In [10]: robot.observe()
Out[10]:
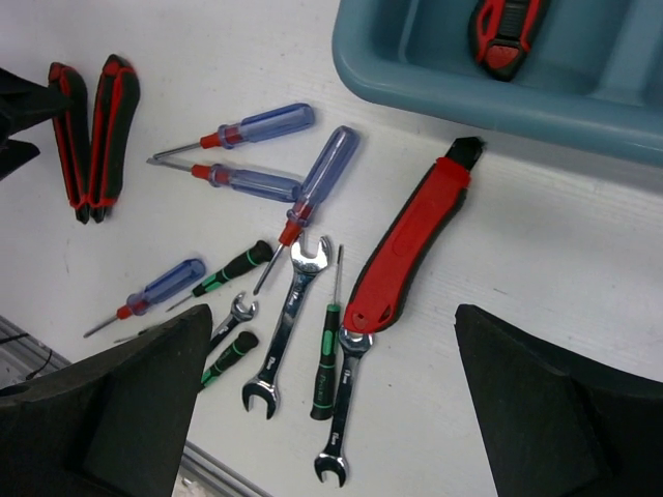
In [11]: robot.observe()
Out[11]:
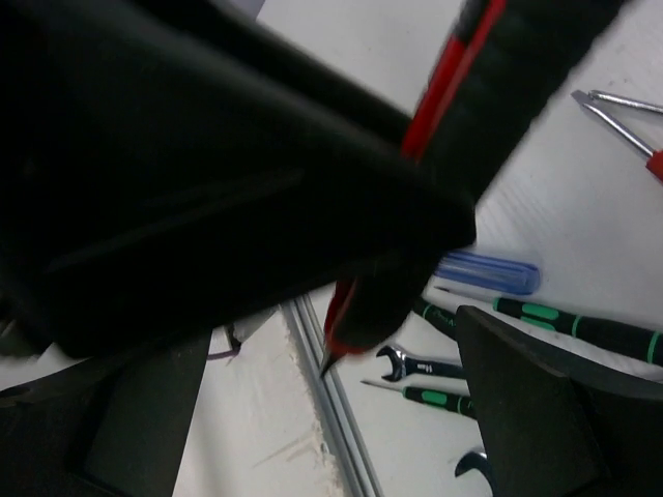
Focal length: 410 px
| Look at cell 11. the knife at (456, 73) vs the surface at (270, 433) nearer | The knife at (456, 73). |
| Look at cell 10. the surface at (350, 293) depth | 323 mm. |
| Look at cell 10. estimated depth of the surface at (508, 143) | 260 mm. |
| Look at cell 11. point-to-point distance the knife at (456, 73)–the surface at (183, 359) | 105 mm. |
